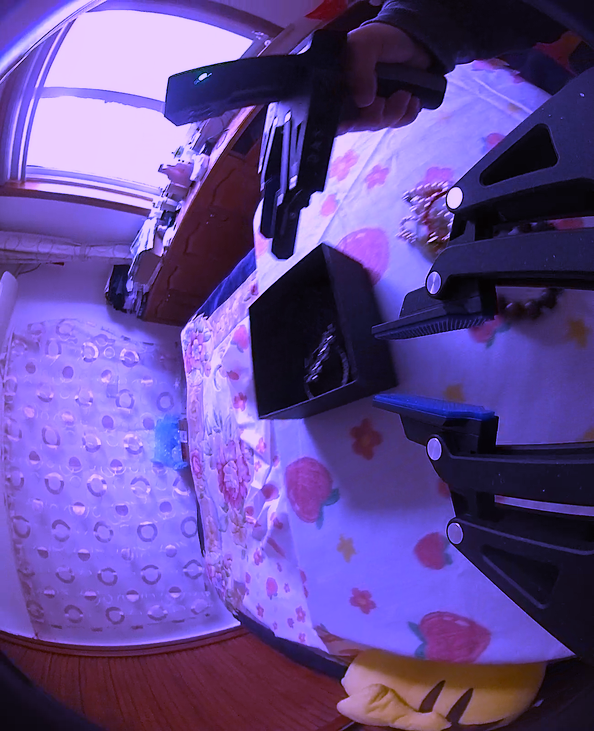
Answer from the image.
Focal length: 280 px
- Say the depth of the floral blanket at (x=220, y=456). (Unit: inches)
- 42.1 in
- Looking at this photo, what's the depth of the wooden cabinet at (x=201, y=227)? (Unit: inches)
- 54.1 in
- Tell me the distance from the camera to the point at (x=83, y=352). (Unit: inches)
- 60.7 in
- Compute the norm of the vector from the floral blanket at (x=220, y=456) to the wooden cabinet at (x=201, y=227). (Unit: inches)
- 48.0 in
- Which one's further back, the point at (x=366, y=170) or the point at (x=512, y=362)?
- the point at (x=366, y=170)
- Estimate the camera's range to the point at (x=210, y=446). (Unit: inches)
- 44.6 in
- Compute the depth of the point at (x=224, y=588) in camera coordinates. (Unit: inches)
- 34.8 in
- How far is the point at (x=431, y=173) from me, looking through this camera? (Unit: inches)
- 8.2 in
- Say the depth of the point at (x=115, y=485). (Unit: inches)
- 55.5 in
